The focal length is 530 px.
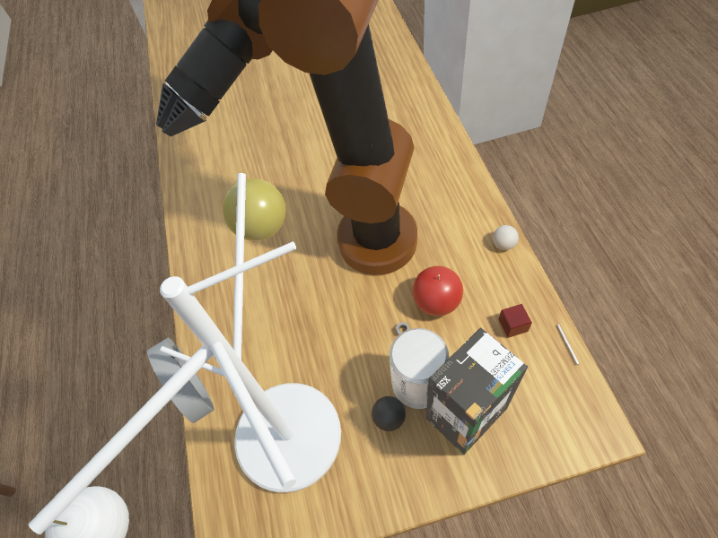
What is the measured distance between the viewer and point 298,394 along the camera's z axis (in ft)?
2.42

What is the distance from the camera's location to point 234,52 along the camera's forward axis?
2.406ft

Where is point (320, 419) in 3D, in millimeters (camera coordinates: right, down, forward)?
(-52, 204, 717)

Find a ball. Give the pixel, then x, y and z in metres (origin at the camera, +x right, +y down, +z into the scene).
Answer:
[257,210], at (-0.103, -0.060, 0.534)

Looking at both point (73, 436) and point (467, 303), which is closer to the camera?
point (467, 303)

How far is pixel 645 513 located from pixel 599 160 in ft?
4.26

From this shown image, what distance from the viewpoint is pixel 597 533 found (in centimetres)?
142.9

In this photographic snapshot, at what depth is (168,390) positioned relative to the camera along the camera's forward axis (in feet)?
1.40

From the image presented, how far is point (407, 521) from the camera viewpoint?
2.147 feet

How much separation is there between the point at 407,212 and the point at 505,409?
34.2cm

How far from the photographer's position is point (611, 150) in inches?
83.99

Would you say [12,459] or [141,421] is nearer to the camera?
[141,421]

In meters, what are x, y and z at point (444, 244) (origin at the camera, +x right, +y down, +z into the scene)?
(0.141, -0.041, 0.866)

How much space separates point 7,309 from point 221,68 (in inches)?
68.38

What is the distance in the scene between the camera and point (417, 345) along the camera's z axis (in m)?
0.66

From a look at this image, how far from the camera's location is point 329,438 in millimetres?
702

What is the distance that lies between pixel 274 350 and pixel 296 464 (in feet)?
0.57

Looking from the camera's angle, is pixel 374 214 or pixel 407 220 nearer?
pixel 374 214
